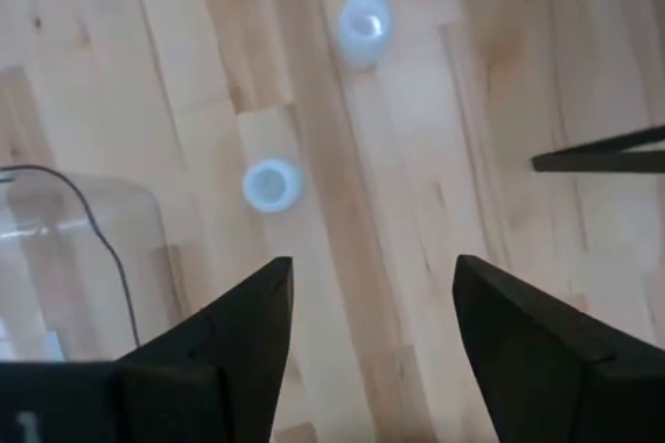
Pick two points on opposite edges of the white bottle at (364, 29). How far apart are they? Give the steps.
Physical size ≈ 3.2 cm
Edge pixels: (337, 29), (392, 29)
Apparent size = 392 - 337 = 55 px
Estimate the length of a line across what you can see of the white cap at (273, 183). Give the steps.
Physical size ≈ 3.3 cm
Edge pixels: (273, 158), (273, 211)
Apparent size = 211 - 158 = 53 px
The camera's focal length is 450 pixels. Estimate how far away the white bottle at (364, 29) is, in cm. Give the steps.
Distance from the camera = focal length × physical size / apparent size = 450 × 3.2 / 55 = 26.2 cm
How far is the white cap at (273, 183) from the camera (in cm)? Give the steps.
Distance from the camera = focal length × physical size / apparent size = 450 × 3.3 / 53 = 28.0 cm
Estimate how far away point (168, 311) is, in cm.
32.8
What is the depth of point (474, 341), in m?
0.09
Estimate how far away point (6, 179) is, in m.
0.32
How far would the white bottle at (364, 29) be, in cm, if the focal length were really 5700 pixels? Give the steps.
Distance from the camera = focal length × physical size / apparent size = 5700 × 3.2 / 55 = 331.6 cm
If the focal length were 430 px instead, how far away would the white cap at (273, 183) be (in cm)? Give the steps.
Distance from the camera = focal length × physical size / apparent size = 430 × 3.3 / 53 = 26.8 cm
